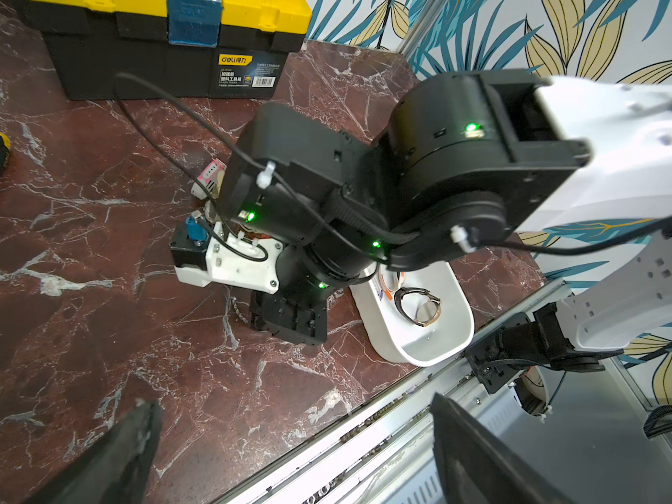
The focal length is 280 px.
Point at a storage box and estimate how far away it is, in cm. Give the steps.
Location: (103, 37)
Endpoints: (48, 49), (299, 49)
Apparent size = 299 - 48 = 251 px
Actual size ≈ 33.3 cm
Depth = focal length · actual size / apparent size = 280 · 33.3 / 251 = 37.1 cm
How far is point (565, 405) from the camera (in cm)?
50.4
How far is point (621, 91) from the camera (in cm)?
14.2
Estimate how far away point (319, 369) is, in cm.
37.3
